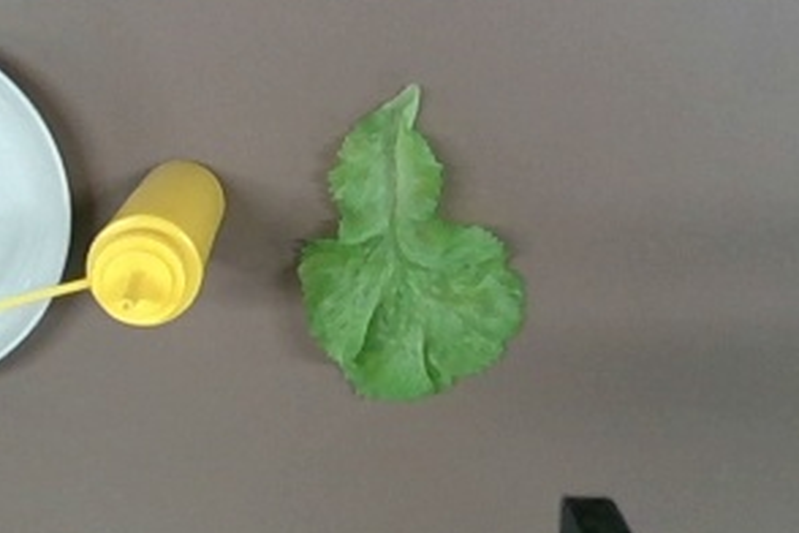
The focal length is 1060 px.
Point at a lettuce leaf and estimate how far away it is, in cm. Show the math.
Location: (417, 295)
Edges: (337, 160), (458, 379)
Span in pixels = sqrt((458 - 337)^2 + (379 - 160)^2) = 250 px
True span ≈ 13.9 cm
Distance from the camera = focal length * true span / span in pixels = 1060 * 13.9 / 250 = 58.9 cm
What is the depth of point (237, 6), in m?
0.56
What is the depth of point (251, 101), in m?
0.57
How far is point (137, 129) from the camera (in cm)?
57.0
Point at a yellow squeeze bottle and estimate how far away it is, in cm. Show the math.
Location: (150, 254)
Edges: (121, 211), (203, 278)
Span in pixels = sqrt((203 - 121)^2 + (278 - 211)^2) = 106 px
True span ≈ 4.5 cm
Distance from the camera = focal length * true span / span in pixels = 1060 * 4.5 / 106 = 45.0 cm
